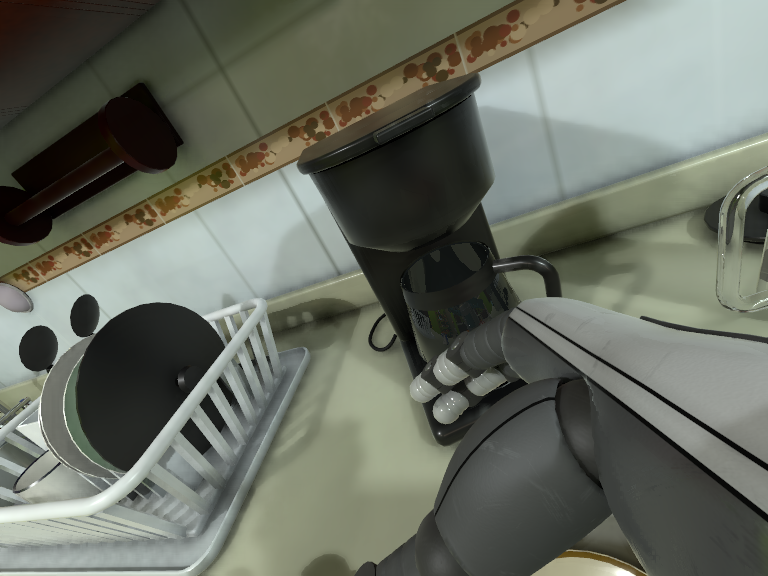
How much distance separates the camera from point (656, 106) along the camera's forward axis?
1.601 ft

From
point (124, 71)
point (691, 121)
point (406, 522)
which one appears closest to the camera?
point (406, 522)

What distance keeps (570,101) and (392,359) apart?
43.2 centimetres

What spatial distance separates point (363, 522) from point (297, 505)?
9.1cm

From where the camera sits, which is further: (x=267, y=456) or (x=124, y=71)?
(x=124, y=71)

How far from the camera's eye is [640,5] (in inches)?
17.24

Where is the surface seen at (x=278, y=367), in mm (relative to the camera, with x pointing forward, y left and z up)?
(609, 173, -130)

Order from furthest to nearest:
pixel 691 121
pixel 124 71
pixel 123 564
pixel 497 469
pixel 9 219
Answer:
pixel 9 219 > pixel 124 71 > pixel 691 121 > pixel 123 564 > pixel 497 469

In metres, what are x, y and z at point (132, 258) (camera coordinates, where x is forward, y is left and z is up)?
(0.778, 0.526, 0.062)

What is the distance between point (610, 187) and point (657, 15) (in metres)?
0.202

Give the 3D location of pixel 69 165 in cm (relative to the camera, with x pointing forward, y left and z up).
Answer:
(66.8, 56.5, 22.0)

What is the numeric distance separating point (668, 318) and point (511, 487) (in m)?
0.431

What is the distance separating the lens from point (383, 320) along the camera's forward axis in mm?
652

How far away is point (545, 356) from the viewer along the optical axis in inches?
3.75

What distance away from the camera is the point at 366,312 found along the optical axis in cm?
70.2

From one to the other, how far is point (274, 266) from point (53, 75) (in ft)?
1.431

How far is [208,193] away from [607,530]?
70.8 cm

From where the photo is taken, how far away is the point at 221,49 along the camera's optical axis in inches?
21.13

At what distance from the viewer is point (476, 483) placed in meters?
0.080

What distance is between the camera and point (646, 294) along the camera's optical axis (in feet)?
1.452

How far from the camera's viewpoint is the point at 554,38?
467 millimetres

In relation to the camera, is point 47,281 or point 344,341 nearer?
point 344,341

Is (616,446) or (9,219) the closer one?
(616,446)
